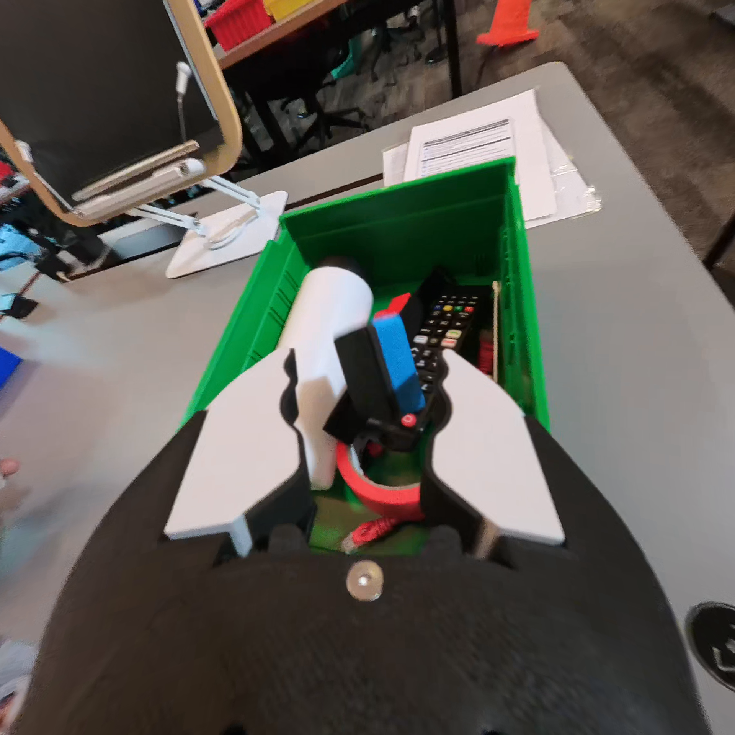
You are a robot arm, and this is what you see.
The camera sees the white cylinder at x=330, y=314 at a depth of 257 millimetres.
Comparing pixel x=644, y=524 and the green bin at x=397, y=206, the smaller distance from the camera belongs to pixel x=644, y=524.
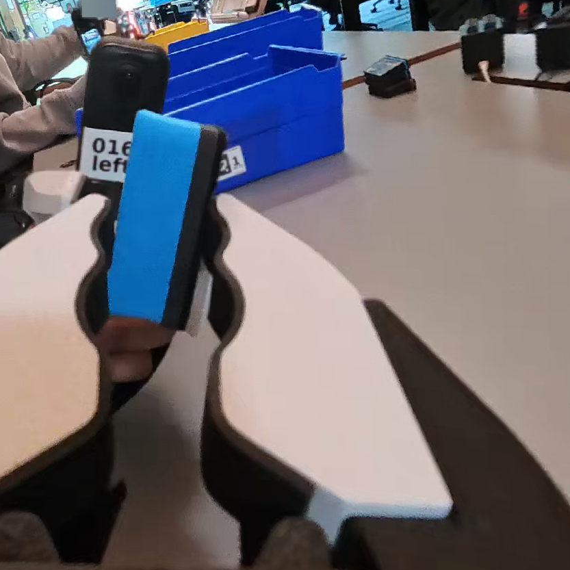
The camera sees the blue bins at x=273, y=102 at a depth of 548 millimetres.
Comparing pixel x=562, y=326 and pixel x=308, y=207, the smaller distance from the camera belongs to pixel x=562, y=326.
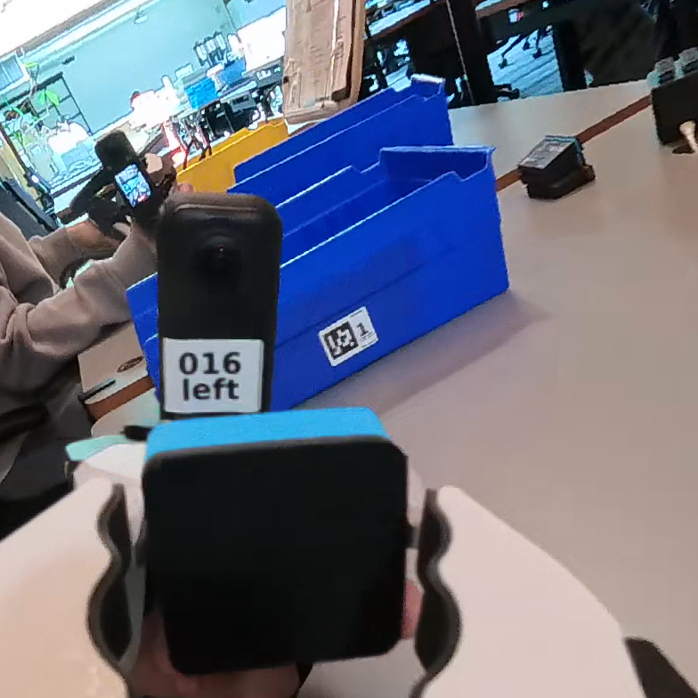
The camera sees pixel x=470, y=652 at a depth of 84 millimetres.
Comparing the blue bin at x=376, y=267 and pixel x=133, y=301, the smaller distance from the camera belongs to the blue bin at x=376, y=267.
